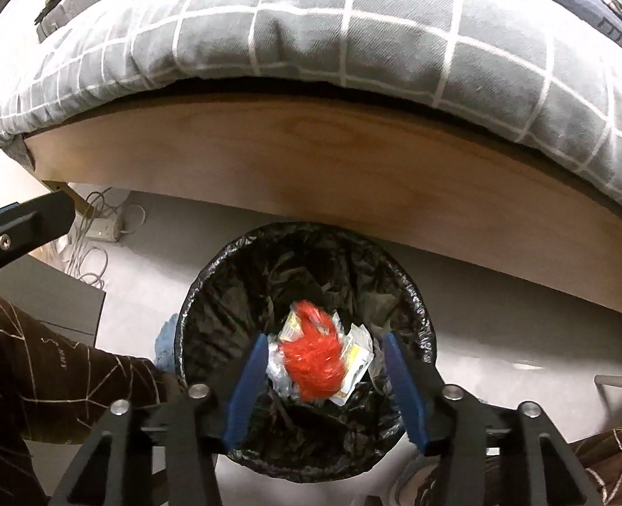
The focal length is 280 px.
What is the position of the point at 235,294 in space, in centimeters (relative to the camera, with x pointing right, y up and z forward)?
(-10.0, -5.3, 35.5)

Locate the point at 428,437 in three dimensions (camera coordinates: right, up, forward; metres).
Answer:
(0.031, -0.049, 0.057)

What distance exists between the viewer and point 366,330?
457 millimetres

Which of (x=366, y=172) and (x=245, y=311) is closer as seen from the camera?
(x=366, y=172)

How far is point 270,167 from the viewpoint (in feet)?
0.807

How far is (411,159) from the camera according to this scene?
0.183m

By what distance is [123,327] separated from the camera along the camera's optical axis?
559 mm

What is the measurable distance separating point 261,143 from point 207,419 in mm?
204

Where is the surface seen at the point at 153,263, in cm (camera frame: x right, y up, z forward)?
(-39.0, -2.0, 61.1)

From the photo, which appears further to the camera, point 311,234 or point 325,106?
point 311,234

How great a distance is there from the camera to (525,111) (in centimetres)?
9.2

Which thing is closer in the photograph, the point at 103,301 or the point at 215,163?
the point at 215,163

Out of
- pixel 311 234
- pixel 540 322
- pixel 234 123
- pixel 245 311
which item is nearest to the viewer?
pixel 234 123

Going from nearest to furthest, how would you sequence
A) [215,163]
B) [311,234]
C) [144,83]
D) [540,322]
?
1. [144,83]
2. [215,163]
3. [311,234]
4. [540,322]

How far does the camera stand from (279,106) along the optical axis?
175 mm

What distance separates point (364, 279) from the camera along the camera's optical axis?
0.342 metres

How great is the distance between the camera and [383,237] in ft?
0.995

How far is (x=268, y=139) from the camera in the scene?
210 millimetres

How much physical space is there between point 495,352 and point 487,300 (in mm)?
117

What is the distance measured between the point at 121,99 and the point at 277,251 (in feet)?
0.837

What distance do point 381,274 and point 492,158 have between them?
18.8 centimetres

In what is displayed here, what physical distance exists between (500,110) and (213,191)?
305 millimetres

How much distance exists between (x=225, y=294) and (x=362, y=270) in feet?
0.572
